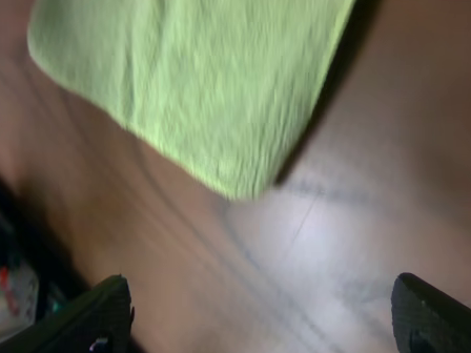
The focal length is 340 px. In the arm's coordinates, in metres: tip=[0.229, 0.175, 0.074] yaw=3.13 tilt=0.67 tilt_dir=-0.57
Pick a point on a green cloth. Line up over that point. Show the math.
Green cloth: pixel (200, 61)
Going straight down, the gripper lands at: (354, 235)
Gap right in the picture ≈ -0.097 m
Gap up in the picture ≈ 0.094 m
Picture right, in the arm's axes = (cos(yaw), sin(yaw)) = (cos(3.13), sin(3.13)) = (-1.000, 0.012)
Picture up, in the arm's axes = (-sin(yaw), cos(yaw)) = (-0.012, -1.000)
Move = gap right × picture right + gap up × picture up = -0.097 × (-1.000, 0.012) + 0.094 × (-0.012, -1.000) = (0.096, -0.095) m
New position = tip + move = (0.229, 0.175) + (0.096, -0.095) = (0.325, 0.080) m
Length of the move = √(0.096² + (-0.095)²) = 0.135 m
Already lined up (within 0.02 m)? 0.135 ≥ 0.02, so no
